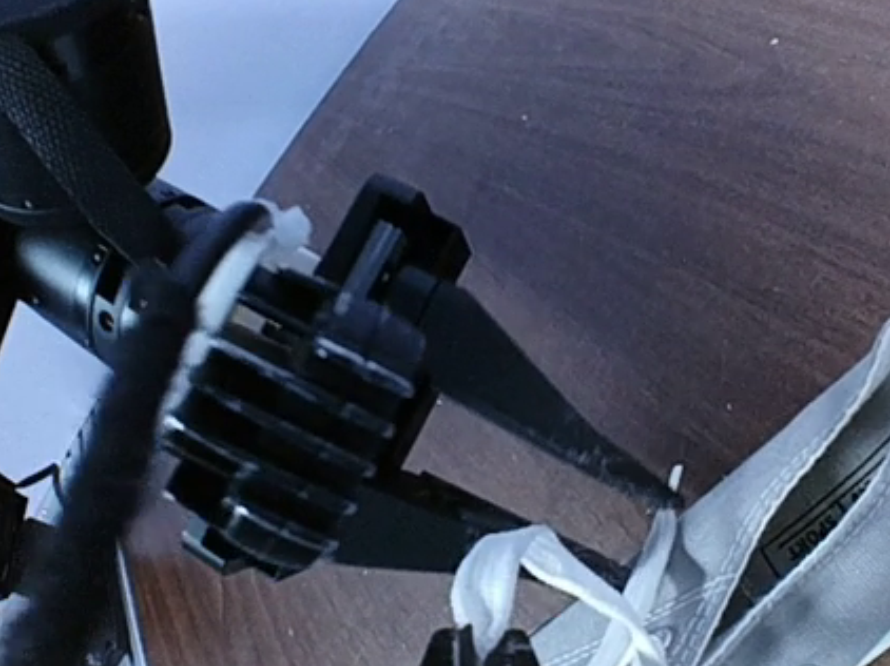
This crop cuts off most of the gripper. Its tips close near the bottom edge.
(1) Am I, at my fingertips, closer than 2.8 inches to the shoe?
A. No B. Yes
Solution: A.
